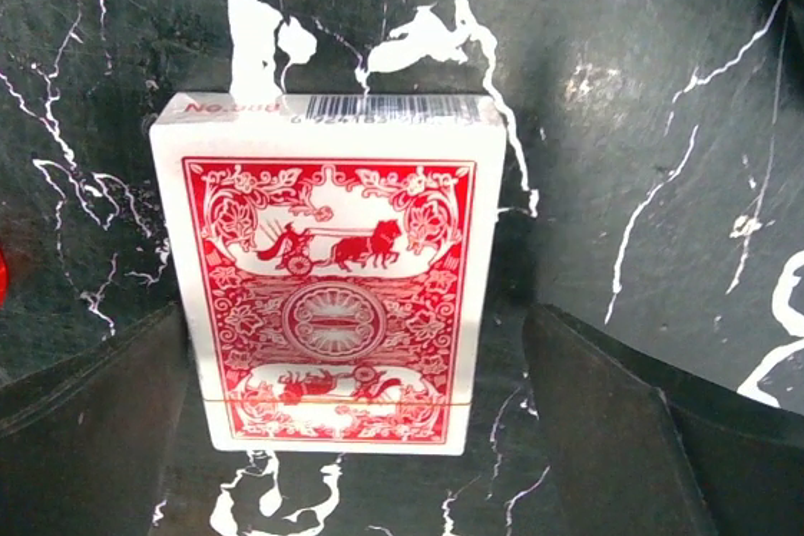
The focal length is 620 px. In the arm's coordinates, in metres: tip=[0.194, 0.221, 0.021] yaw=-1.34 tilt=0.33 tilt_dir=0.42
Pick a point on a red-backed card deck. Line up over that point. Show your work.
Red-backed card deck: pixel (331, 188)
Going straight down, the gripper lands at: (357, 316)
Gap right in the picture ≈ -0.004 m
Gap up in the picture ≈ 0.042 m
Picture right, in the arm's axes = (cos(yaw), sin(yaw)) = (cos(-1.34), sin(-1.34)) = (0.229, -0.973)
Picture up, in the arm's axes = (-sin(yaw), cos(yaw)) = (0.973, 0.229)
Move = gap right × picture right + gap up × picture up = -0.004 × (0.229, -0.973) + 0.042 × (0.973, 0.229) = (0.040, 0.014) m
Goal = tip + move = (0.194, 0.221) + (0.040, 0.014) = (0.234, 0.235) m
Length of the move = √(0.040² + 0.014²) = 0.042 m
Lined up before the move (within 0.02 m)? 0.042 ≥ 0.02, so no
